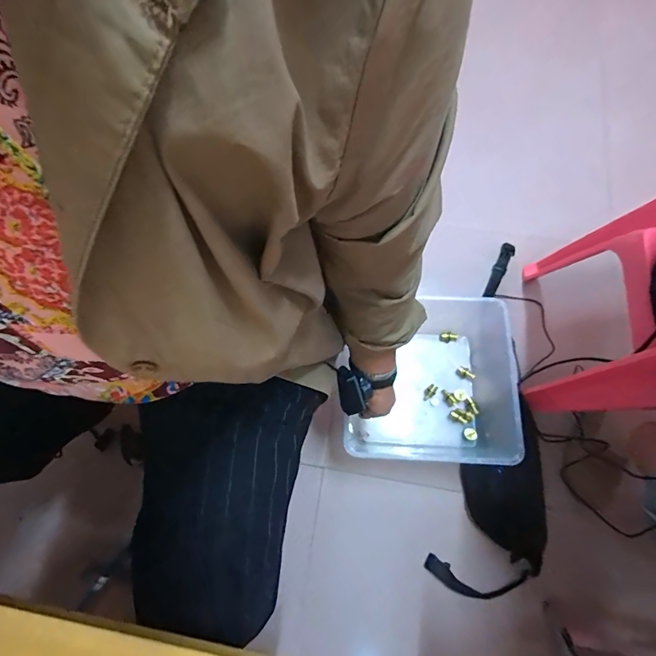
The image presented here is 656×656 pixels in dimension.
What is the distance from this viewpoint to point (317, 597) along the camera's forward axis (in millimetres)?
680

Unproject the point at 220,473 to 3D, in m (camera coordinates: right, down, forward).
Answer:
(-0.104, 0.140, 0.350)

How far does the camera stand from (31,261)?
0.151 m

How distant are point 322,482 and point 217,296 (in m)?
0.659

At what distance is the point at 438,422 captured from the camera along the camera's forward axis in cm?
77.3

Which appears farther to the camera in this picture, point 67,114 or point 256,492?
point 256,492

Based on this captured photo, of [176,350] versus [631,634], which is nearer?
[176,350]

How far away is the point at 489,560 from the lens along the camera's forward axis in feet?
2.238

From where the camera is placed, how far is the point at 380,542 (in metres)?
0.728

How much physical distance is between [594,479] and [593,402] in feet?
0.495

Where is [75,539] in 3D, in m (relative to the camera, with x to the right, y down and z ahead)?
(-0.455, 0.381, 0.659)

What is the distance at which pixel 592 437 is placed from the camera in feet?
2.280

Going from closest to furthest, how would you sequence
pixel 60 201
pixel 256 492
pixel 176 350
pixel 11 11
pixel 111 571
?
pixel 11 11 → pixel 60 201 → pixel 176 350 → pixel 256 492 → pixel 111 571

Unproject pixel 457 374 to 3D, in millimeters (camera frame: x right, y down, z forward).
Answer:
(281, 101, 793)

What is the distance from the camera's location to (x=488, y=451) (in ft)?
2.336

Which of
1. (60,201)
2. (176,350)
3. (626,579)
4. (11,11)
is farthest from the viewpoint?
(626,579)

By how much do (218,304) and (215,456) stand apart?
0.223 m

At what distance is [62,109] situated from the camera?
3.93 inches

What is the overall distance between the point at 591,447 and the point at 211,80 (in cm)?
84.5

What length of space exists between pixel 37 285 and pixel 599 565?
3.447ft

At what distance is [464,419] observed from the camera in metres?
0.755

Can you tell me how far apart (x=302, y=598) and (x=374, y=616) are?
13.6 centimetres

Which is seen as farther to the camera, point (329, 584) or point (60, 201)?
point (329, 584)
